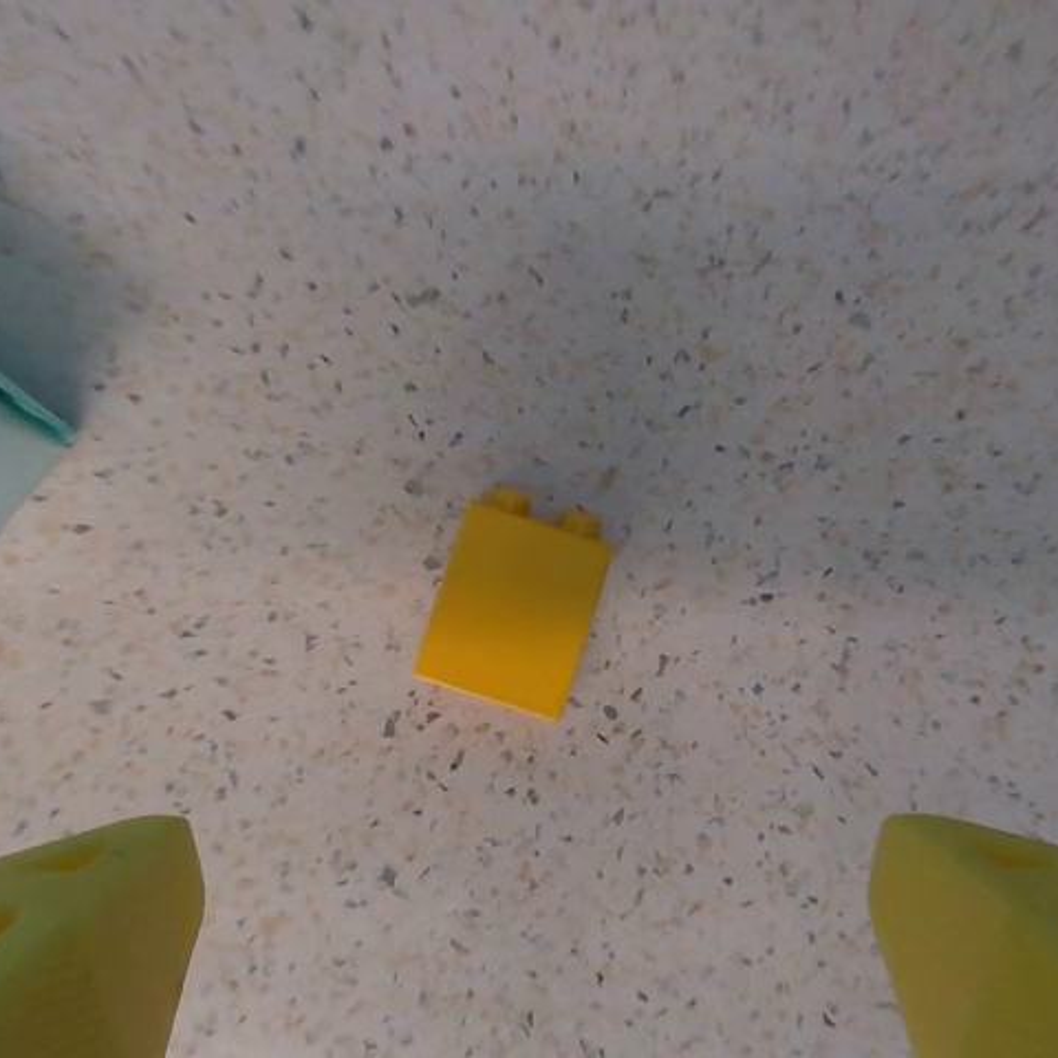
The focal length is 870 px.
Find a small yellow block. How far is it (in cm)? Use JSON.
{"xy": [514, 605], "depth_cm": 17.6}
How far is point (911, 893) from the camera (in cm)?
8.5
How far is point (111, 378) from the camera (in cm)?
19.4
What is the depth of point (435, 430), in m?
0.195
